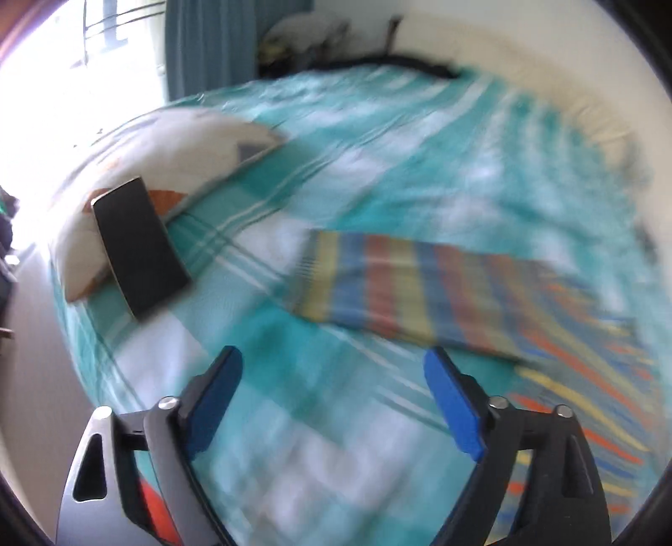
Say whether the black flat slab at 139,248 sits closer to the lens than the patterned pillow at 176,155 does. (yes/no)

Yes.

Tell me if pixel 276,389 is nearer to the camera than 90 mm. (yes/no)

No.

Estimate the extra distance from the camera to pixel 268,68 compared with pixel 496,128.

Pixel 268,68 sits 594 mm further back.

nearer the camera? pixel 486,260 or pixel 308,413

That's pixel 308,413.

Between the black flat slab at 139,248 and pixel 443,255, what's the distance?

Best guess: 328 mm.

